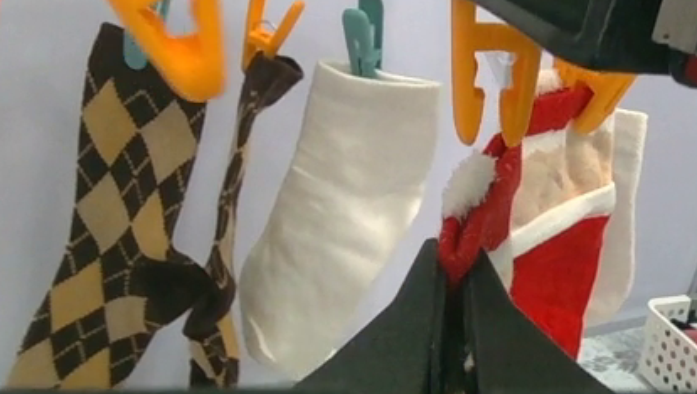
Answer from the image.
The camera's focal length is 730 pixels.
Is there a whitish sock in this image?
Yes.

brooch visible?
No.

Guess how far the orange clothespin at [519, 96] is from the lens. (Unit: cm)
16.0

